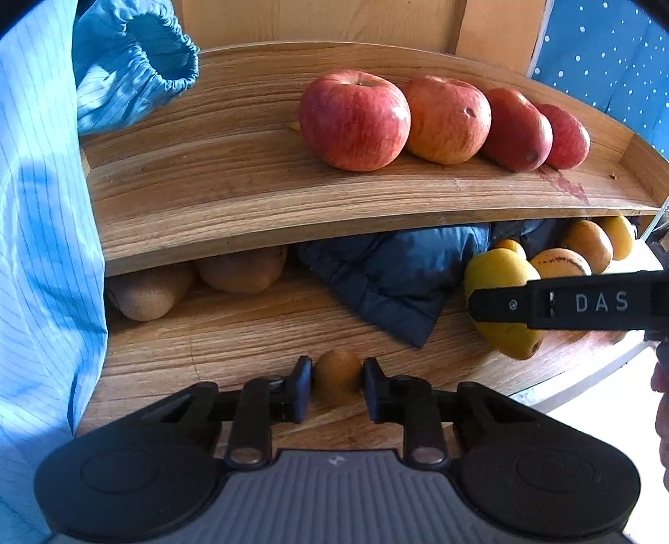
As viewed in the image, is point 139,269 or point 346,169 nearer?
point 139,269

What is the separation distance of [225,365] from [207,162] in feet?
0.41

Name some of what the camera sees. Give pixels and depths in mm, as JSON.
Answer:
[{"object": "small brown fruit", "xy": [337, 370], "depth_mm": 143}, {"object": "dark blue cloth", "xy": [394, 268], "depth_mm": 179}]

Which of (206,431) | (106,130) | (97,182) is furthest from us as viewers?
(97,182)

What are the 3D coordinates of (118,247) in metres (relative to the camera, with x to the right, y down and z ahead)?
(-0.113, -0.022, 0.130)

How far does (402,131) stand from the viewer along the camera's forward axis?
14.6 centimetres

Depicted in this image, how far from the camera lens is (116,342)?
6.44 inches

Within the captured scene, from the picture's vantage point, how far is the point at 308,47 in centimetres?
15.8

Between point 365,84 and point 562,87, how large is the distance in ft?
0.85

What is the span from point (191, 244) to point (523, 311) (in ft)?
0.50

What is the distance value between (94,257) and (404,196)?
16.9 centimetres

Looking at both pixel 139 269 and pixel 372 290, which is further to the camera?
pixel 372 290

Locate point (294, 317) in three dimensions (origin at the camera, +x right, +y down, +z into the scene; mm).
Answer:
(-26, 17, 190)

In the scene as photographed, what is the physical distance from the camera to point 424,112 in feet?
0.52

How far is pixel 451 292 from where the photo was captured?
0.667ft

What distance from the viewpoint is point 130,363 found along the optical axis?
0.518 ft

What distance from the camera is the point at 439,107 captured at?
0.15 meters

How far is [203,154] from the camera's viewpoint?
174mm
